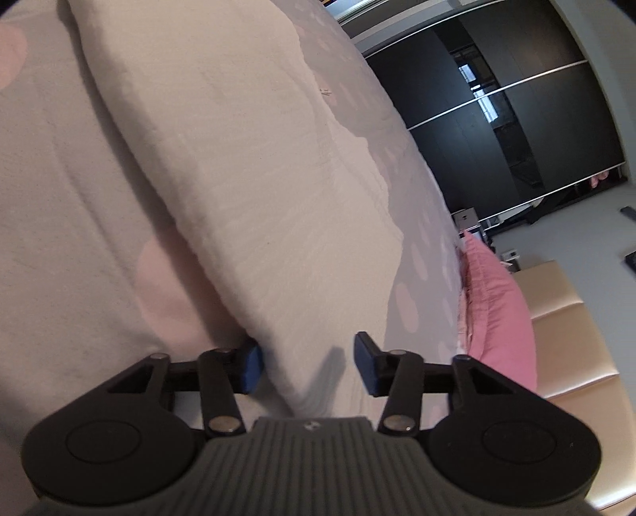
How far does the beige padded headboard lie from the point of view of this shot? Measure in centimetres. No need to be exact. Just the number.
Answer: 83
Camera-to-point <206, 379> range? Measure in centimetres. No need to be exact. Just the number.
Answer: 7
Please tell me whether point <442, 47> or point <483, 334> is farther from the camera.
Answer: point <442, 47>
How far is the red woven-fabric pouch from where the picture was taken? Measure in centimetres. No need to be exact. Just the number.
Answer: no red woven-fabric pouch visible
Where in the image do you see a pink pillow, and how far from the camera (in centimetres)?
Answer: <497, 314>, 71 centimeters
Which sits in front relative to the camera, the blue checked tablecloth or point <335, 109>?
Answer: not in this picture
